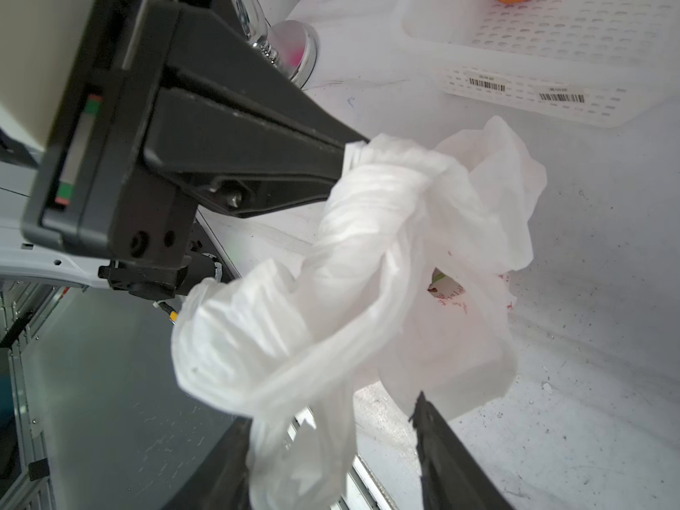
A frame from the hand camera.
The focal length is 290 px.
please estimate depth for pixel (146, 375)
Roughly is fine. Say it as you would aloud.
Forty-seven centimetres.
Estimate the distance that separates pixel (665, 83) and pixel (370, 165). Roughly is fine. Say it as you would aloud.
Twenty-five centimetres.
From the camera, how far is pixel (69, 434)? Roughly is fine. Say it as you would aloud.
Fifty-two centimetres.
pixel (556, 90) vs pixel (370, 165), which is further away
Pixel (556, 90).
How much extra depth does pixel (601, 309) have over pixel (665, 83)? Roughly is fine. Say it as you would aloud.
Six centimetres.
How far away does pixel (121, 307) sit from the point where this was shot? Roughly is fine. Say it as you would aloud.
Fifty-four centimetres.
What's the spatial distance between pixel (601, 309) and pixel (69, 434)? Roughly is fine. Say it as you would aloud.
Eighty-two centimetres.
